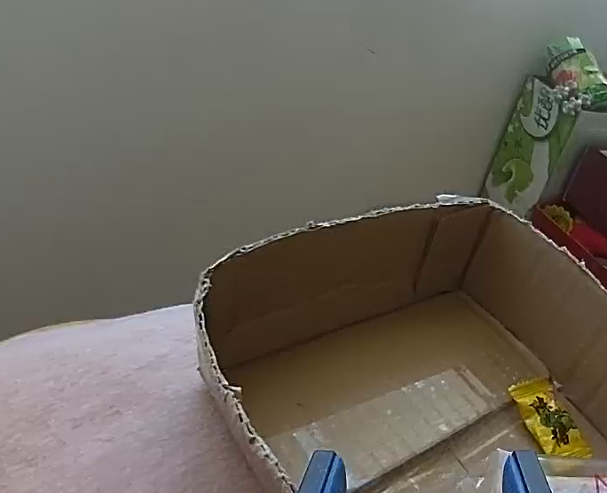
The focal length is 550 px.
Estimate the camera's range to pixel column 532, row 473. Measure in centimeters. Format: JSON
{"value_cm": 9.5}
Give me the depth of pixel column 403, row 129. Measure in centimeters. Format: JSON
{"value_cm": 74.5}
Which of pixel column 583, row 478 and pixel column 461, row 205 is at the front, depth-wise? Format: JSON
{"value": "pixel column 583, row 478"}
Pick the farther one: pixel column 186, row 57 or pixel column 158, row 214. Format: JSON
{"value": "pixel column 158, row 214"}
For this image, determine the depth of pixel column 164, row 393. Measure in centimeters. Format: JSON
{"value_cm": 23.1}
How far is it from pixel column 186, row 57 over to pixel column 461, row 205, in centimeters? Format: JSON
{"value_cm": 41.3}
